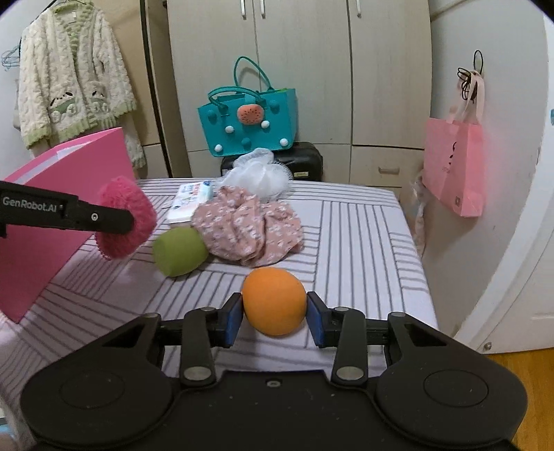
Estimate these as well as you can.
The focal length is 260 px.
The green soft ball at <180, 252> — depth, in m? 0.194 meters
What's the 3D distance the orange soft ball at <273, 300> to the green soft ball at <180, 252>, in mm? 99 millimeters
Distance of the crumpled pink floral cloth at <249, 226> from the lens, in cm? 20.1 centimeters
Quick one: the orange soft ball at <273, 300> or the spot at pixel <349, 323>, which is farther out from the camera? the orange soft ball at <273, 300>
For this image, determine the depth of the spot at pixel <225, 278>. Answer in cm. 20.7 centimeters
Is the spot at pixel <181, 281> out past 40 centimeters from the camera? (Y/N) N
